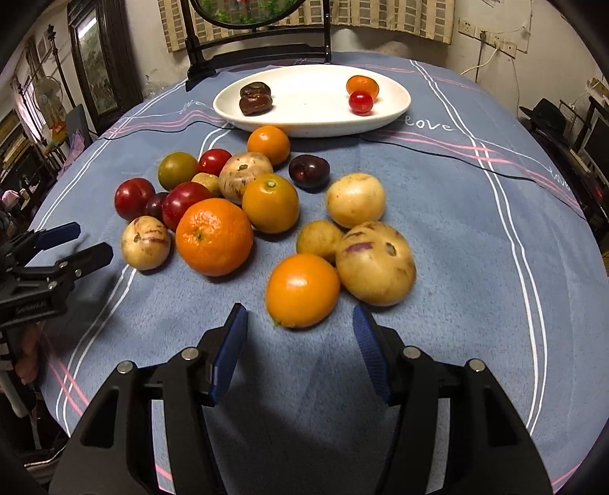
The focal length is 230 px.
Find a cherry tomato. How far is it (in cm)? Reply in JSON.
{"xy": [361, 102], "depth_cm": 22.8}
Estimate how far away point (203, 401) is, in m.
0.061
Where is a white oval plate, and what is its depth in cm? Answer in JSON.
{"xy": [311, 102], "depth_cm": 27.4}
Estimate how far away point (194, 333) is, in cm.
12.1
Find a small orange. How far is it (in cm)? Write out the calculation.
Position in the image: (302, 289)
Edge pixels: (288, 327), (316, 255)
Size in pixels = √((316 − 288)² + (327 − 255)²) = 77 px
Actual size ≈ 3.8 cm
Distance from the camera = focal length × actual size ÷ size in pixels = 230 × 3.8 ÷ 77 = 11.4 cm
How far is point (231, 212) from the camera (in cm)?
12.4
